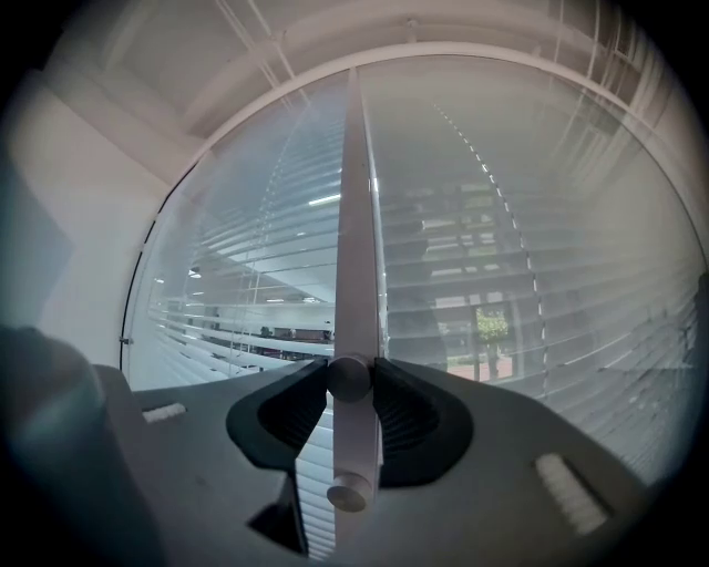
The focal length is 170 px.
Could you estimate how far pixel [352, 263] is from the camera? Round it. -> Around 12 centimeters
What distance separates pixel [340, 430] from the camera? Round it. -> Around 9 centimeters
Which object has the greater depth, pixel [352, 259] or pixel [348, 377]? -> Pixel [352, 259]
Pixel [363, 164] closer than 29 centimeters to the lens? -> Yep
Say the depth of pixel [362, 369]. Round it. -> Around 10 centimeters
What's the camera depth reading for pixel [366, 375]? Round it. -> Around 10 centimeters
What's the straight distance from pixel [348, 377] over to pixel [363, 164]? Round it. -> Around 17 centimeters
